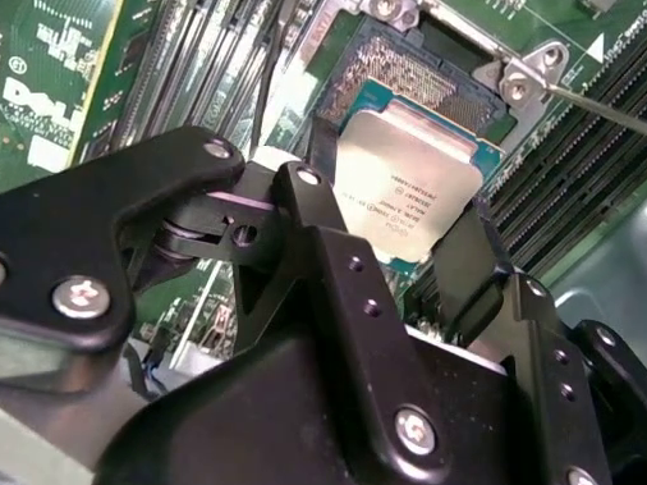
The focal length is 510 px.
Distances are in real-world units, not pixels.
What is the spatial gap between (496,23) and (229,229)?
0.097m

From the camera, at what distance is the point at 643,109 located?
0.148 m

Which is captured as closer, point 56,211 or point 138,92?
point 56,211

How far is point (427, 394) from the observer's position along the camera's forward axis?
0.224 ft

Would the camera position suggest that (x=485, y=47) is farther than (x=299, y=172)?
Yes

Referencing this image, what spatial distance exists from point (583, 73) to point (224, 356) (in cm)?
18.1

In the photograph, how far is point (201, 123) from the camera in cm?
16.3

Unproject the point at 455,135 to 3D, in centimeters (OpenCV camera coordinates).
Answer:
(3.7, -3.0, 13.9)

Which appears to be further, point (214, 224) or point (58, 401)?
point (214, 224)

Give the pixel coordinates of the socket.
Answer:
[395,69]

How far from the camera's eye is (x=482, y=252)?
0.131 meters

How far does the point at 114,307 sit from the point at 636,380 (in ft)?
0.318

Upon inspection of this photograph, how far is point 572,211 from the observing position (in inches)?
6.79

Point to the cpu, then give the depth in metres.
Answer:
(421, 160), 0.138 metres

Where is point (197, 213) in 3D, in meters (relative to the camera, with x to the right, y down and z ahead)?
(-0.024, -0.006, 0.100)

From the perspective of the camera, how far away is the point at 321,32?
0.472 ft

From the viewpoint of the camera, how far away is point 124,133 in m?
0.168

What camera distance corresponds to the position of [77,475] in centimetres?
5.8

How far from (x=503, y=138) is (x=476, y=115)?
0.014 m
